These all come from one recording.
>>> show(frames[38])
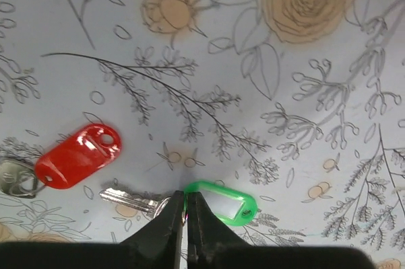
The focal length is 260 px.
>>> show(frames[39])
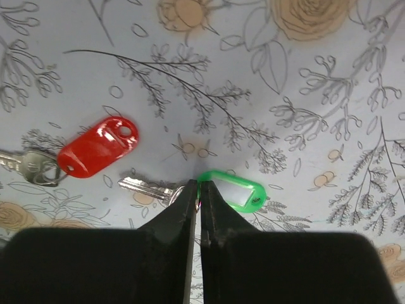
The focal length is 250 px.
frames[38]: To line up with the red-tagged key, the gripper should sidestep left.
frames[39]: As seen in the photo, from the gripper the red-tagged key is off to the left.
